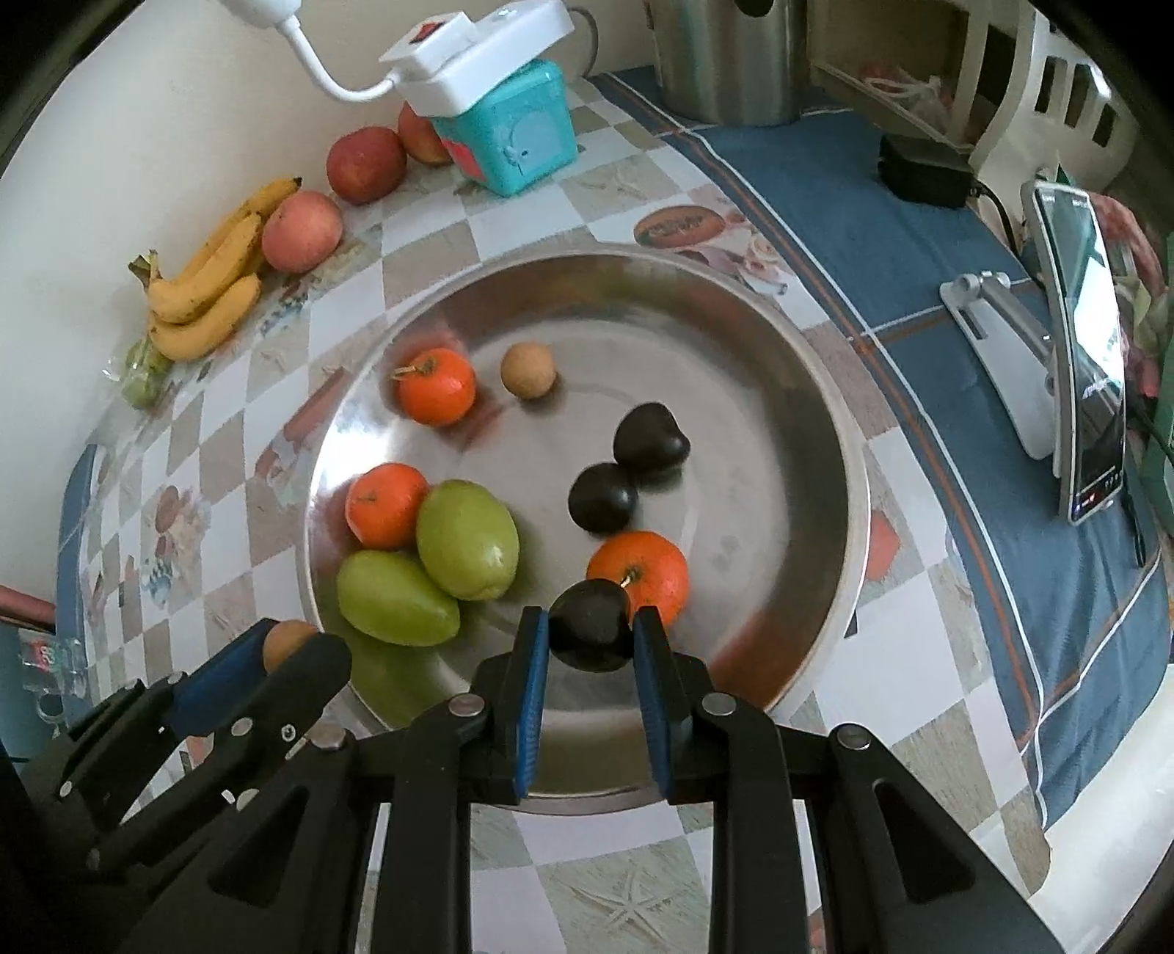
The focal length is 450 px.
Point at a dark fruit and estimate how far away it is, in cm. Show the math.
Position in the image: (591, 633)
Edges: (589, 580), (591, 672)
Size in pixels = √((591 - 589)² + (672 - 580)²) = 92 px
Physical size ≈ 2.5 cm
Depth = focal length · physical size / size in pixels = 450 · 2.5 / 92 = 12.2 cm
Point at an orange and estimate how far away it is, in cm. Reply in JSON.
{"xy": [646, 569], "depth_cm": 14.2}
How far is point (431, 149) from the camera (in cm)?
26.2
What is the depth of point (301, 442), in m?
0.227
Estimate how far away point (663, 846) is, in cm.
13.8
